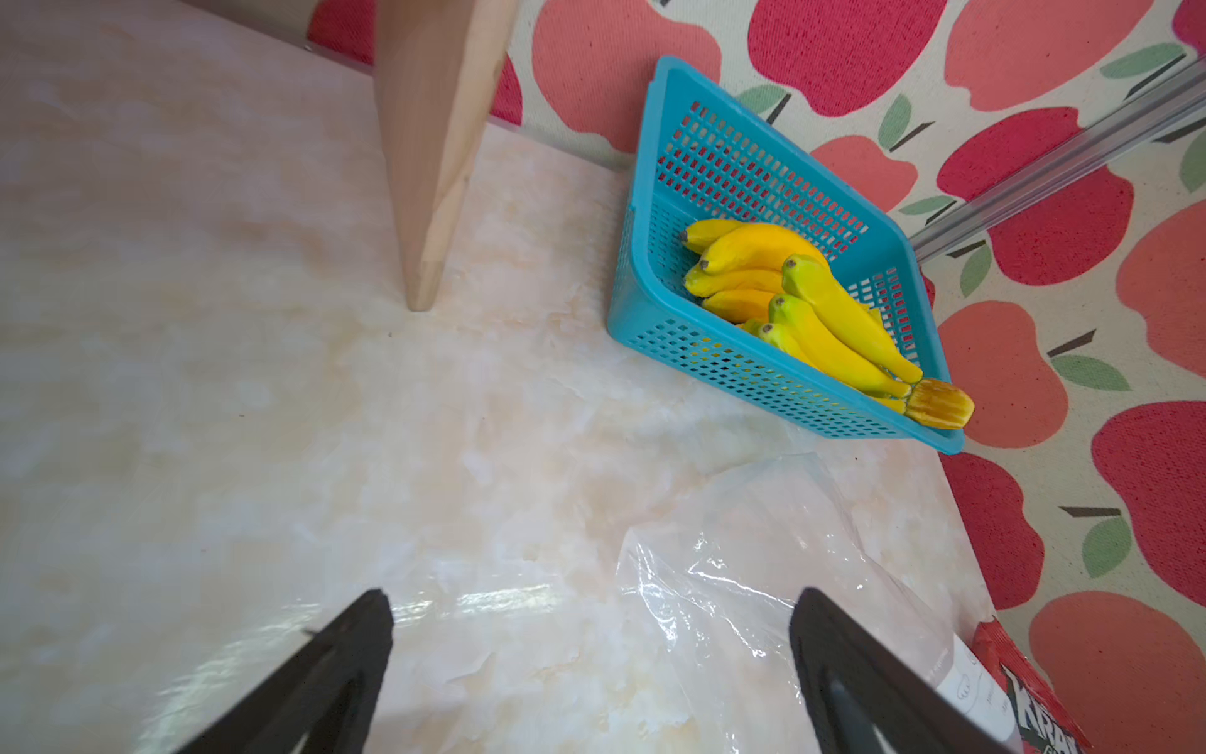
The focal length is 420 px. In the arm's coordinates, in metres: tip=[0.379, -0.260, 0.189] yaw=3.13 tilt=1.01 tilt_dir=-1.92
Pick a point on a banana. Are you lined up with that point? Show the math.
Banana: at (810, 281)
Where the gripper would land if lowered straight down: (442, 598)
Gap right in the image ≈ 0.220 m
Gap up in the image ≈ 0.204 m
Image right, in the arm's axes = (cos(yaw), sin(yaw)) = (cos(3.13), sin(3.13)) = (-1.000, 0.012)
Image up, in the arm's axes = (-sin(yaw), cos(yaw)) = (-0.012, -1.000)
Move = gap right * image right + gap up * image up = 0.220 * (-1.000, 0.012) + 0.204 * (-0.012, -1.000) = (-0.222, -0.201) m
Target = tip + move = (0.379, -0.260) + (-0.222, -0.201) = (0.157, -0.461) m
Distance to move = sqrt((-0.222)^2 + (-0.201)^2) = 0.299 m
Lined up (within 0.02 m)? 0.299 >= 0.02, so no
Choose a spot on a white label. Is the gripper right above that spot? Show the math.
White label: at (969, 687)
Where the gripper would land if lowered straight down: (442, 598)
Gap right in the image ≈ 0.295 m
Gap up in the image ≈ -0.046 m
Image right, in the arm's axes = (cos(yaw), sin(yaw)) = (cos(3.13), sin(3.13)) = (-1.000, 0.012)
Image up, in the arm's axes = (-sin(yaw), cos(yaw)) = (-0.012, -1.000)
Move = gap right * image right + gap up * image up = 0.295 * (-1.000, 0.012) + (-0.046) * (-0.012, -1.000) = (-0.294, 0.050) m
Target = tip + move = (0.379, -0.260) + (-0.294, 0.050) = (0.085, -0.210) m
Distance to move = sqrt((-0.294)^2 + 0.050^2) = 0.298 m
Lined up (within 0.02 m)? 0.298 >= 0.02, so no
